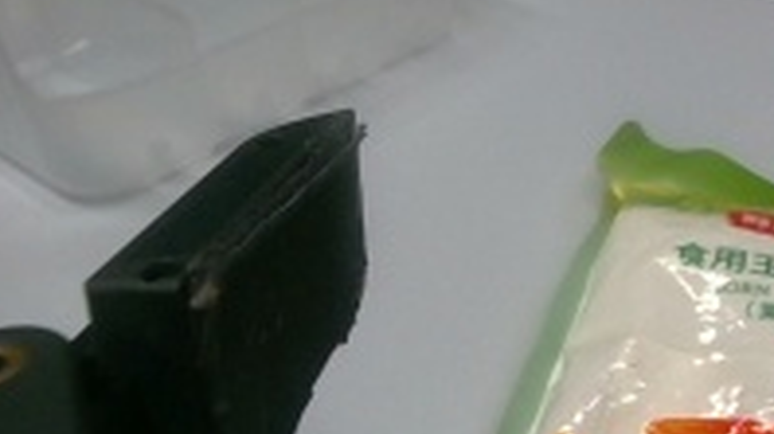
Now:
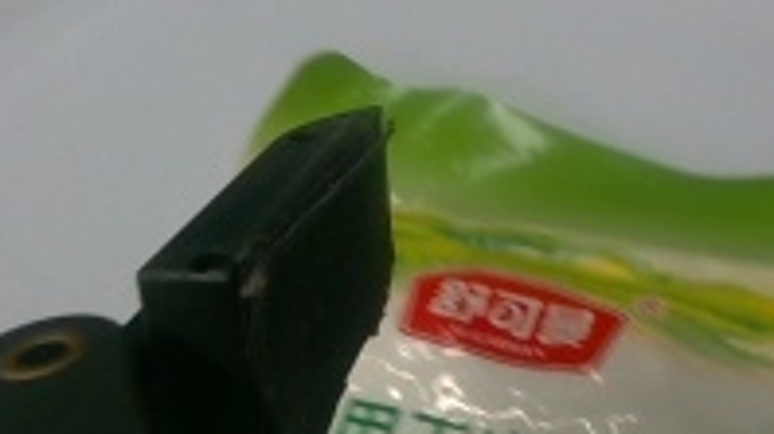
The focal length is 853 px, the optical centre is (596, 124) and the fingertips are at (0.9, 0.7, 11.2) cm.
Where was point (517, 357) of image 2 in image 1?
out of view
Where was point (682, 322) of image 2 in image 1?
out of view
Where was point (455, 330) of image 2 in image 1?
[759, 228]
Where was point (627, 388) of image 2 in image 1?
out of view
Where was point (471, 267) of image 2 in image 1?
[754, 210]
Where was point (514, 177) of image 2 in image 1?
[750, 191]
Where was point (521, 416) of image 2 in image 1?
out of view
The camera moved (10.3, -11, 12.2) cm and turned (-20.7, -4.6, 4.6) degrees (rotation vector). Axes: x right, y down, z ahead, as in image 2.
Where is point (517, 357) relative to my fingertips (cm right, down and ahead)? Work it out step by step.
In image 1: out of view, so can't triangulate
Estimated depth ≈ 15.0 cm
Right of the camera = (x - centre x) × depth / focal length = (517 - 596) × 15.0 / 853 = -1.4 cm
Down from the camera = (y - centre y) × depth / focal length = (357 - 124) × 15.0 / 853 = 4.1 cm
From the fingertips = (right, down, depth) - fingertips = (-1.4, 4.1, 15.0) - (0.9, 0.7, 11.2) = (-2.3, 3.4, 3.8) cm
Between the fingers? no
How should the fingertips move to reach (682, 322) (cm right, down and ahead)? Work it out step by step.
In image 1: out of view, so can't triangulate
Estimated depth ≈ 15.6 cm
Right of the camera = (x - centre x) × depth / focal length = (682 - 596) × 15.6 / 853 = 1.6 cm
Down from the camera = (y - centre y) × depth / focal length = (322 - 124) × 15.6 / 853 = 3.6 cm
From the fingertips = (right, down, depth) - fingertips = (1.6, 3.6, 15.6) - (0.9, 0.7, 11.2) = (0.7, 2.9, 4.4) cm
Between the fingers? no
